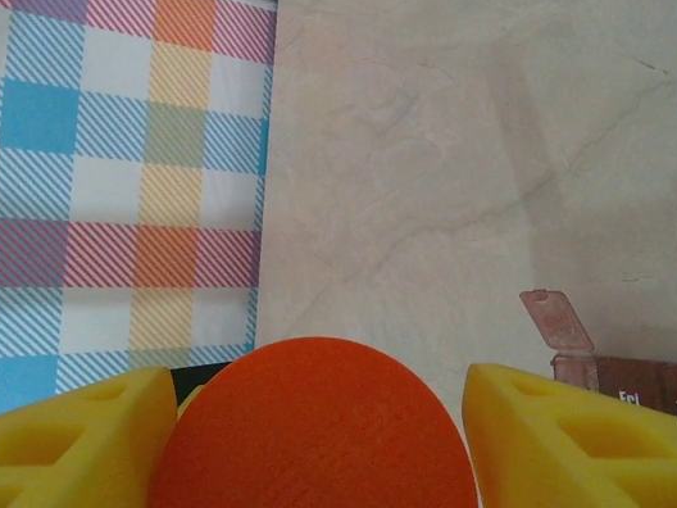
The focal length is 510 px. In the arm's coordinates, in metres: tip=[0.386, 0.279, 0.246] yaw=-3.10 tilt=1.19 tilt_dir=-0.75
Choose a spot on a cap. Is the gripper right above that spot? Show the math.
Cap: pixel (312, 425)
Going straight down, the gripper lands at: (316, 391)
Offset right in the image ≈ 0.009 m
Offset up in the image ≈ -0.004 m
Image right, in the arm's axes = (cos(yaw), sin(yaw)) = (cos(-3.10), sin(-3.10)) = (-0.999, -0.042)
Image up, in the arm's axes = (-sin(yaw), cos(yaw)) = (0.042, -0.999)
Move = offset right × image right + offset up × image up = 0.009 × (-0.999, -0.042) + (-0.004) × (0.042, -0.999) = (-0.009, 0.004) m
Target = tip + move = (0.386, 0.279) + (-0.009, 0.004) = (0.377, 0.283) m
Distance to move = √((-0.009)² + 0.004²) = 0.010 m
Lined up (within 0.02 m)? 0.010 < 0.02, so yes
